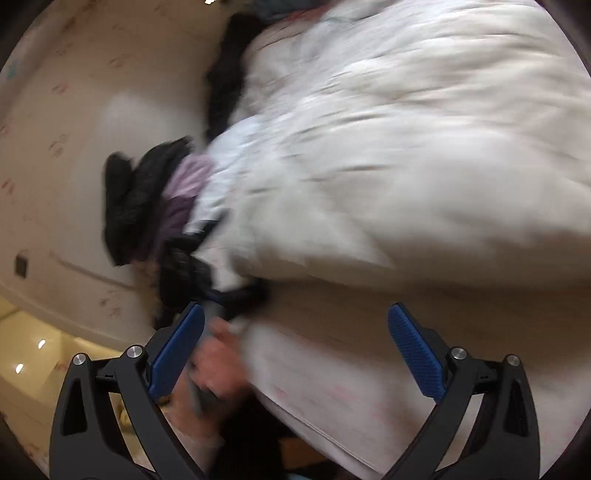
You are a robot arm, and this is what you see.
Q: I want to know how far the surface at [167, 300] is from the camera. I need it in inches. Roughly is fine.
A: It's 10 in away.
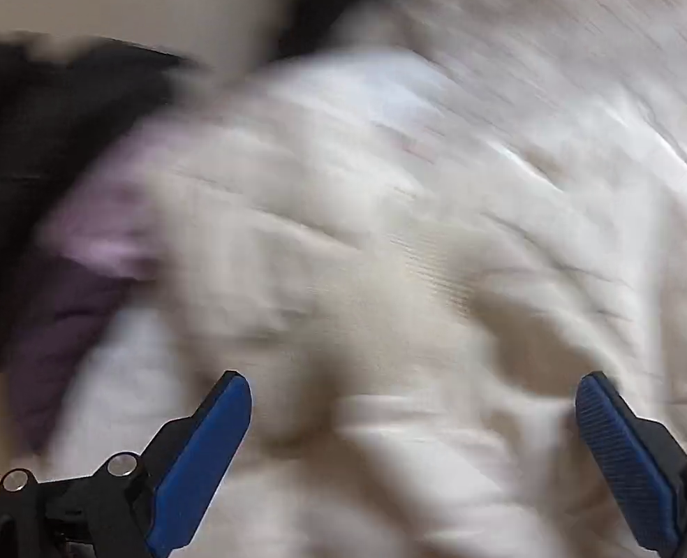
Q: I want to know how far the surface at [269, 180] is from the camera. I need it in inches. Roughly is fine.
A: It's 9 in away.
